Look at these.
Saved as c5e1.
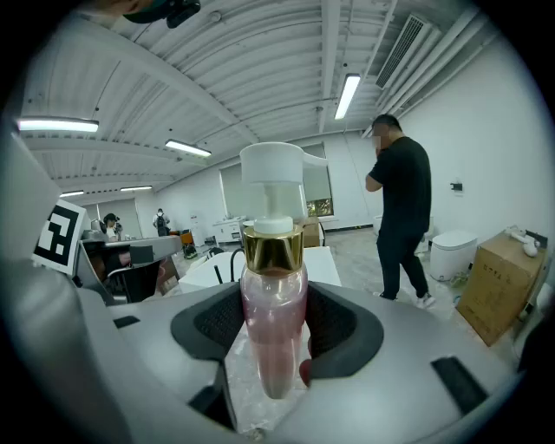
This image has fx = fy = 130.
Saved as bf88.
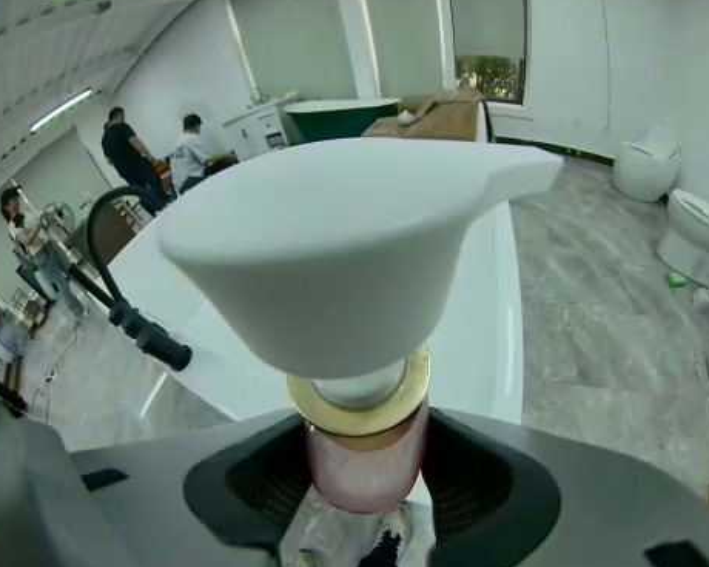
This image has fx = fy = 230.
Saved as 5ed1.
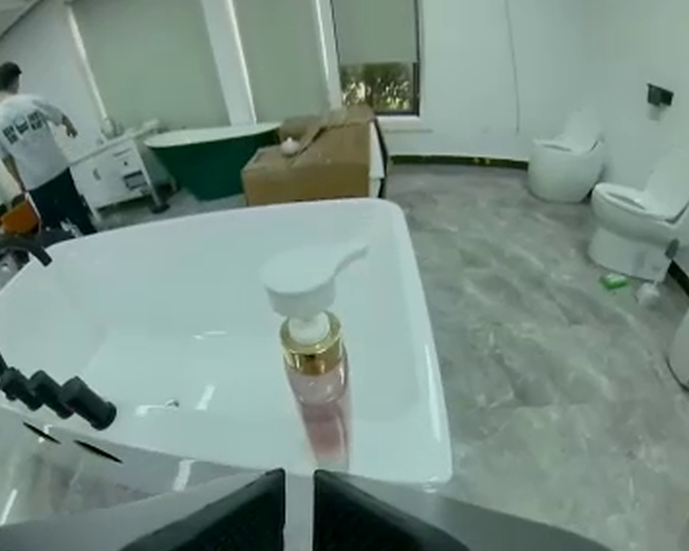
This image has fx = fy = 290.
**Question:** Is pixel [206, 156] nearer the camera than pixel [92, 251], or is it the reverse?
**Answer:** Pixel [92, 251]

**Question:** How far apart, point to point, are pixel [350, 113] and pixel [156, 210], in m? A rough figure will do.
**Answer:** About 2.0 m

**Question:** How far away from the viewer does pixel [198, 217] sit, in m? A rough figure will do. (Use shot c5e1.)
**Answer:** About 4.4 m

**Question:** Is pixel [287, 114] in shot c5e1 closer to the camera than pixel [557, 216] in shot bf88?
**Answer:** Nope

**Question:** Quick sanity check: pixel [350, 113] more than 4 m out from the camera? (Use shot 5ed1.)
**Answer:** Nope

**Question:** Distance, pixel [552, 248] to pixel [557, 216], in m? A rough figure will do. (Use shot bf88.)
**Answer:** About 0.4 m

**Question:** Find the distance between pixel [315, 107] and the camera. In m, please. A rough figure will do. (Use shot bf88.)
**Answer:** About 2.1 m

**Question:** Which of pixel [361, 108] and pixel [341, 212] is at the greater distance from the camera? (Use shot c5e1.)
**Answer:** Pixel [341, 212]

